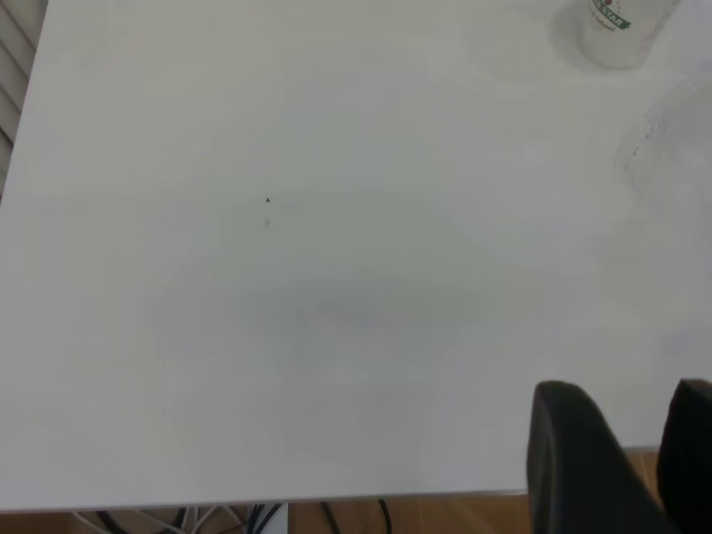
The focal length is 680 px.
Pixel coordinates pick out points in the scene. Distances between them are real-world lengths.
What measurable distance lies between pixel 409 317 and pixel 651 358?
6.92 inches

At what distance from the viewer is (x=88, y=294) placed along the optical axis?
1.728 feet

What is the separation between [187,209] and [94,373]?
0.15 metres

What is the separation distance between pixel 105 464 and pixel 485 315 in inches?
11.39

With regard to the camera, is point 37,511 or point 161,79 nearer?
point 37,511

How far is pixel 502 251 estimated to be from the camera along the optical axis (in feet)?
1.76

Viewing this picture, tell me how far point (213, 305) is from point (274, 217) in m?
0.09

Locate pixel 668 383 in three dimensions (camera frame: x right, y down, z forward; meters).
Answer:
(0.216, 0.077, 0.488)

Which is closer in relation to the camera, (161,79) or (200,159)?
(200,159)

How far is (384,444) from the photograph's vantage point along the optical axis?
47.2 centimetres

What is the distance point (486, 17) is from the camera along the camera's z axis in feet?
2.12

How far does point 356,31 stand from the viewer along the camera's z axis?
641 mm

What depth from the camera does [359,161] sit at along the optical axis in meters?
0.58

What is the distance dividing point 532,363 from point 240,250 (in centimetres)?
23.9

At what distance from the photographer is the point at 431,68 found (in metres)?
0.62

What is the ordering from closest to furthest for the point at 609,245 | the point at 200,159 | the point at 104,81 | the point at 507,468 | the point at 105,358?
the point at 507,468, the point at 105,358, the point at 609,245, the point at 200,159, the point at 104,81

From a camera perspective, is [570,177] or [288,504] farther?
[570,177]

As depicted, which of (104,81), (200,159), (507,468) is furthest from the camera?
(104,81)

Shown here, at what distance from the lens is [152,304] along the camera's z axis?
20.55 inches

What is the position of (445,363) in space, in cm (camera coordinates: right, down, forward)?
(6.0, 6.4, 49.7)

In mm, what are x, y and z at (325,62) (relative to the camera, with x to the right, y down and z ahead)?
(-35, -194, 625)

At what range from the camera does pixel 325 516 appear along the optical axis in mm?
530

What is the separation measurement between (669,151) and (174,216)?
0.41 m
